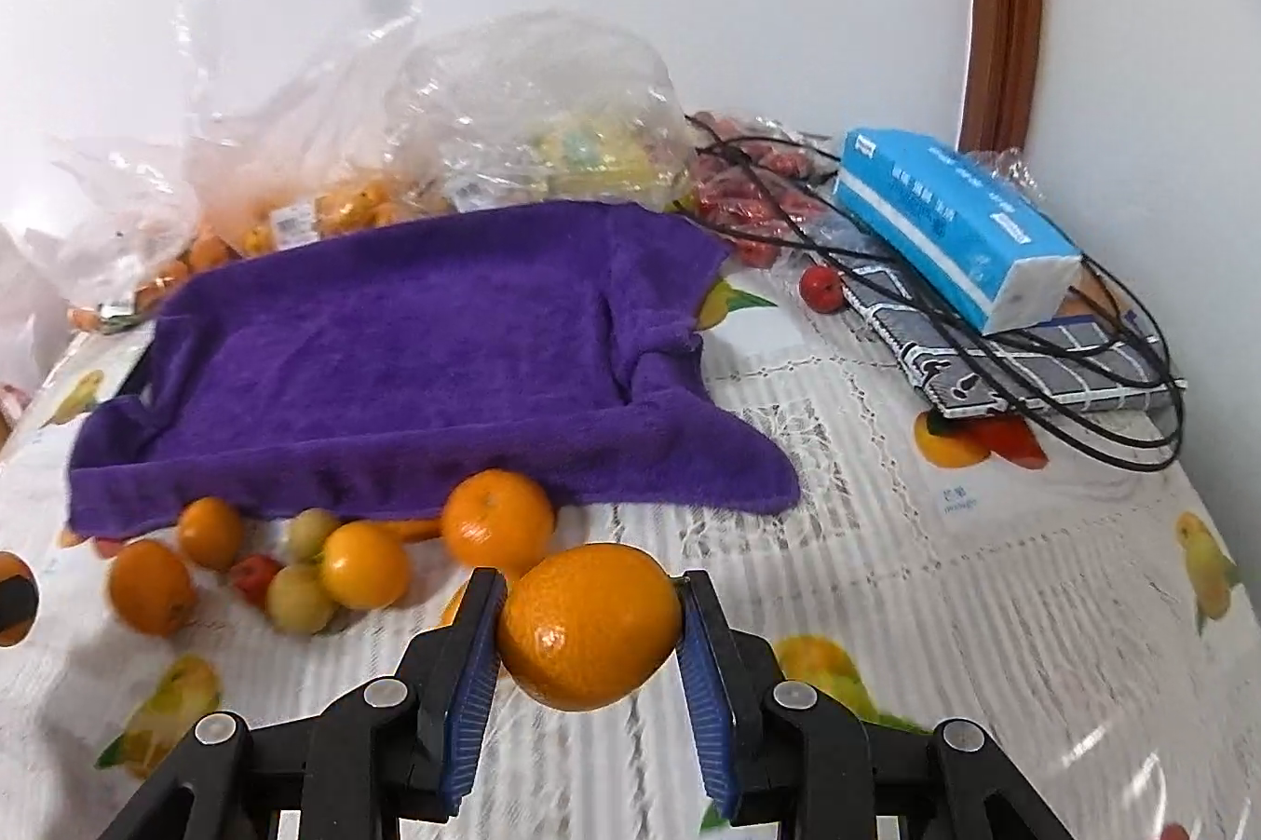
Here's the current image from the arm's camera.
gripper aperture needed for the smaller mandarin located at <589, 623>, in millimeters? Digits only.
36
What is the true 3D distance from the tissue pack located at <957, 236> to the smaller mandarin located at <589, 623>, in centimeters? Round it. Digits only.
29
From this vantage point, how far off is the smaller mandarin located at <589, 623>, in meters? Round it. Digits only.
0.10
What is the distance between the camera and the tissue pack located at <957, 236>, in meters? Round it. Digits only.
0.25
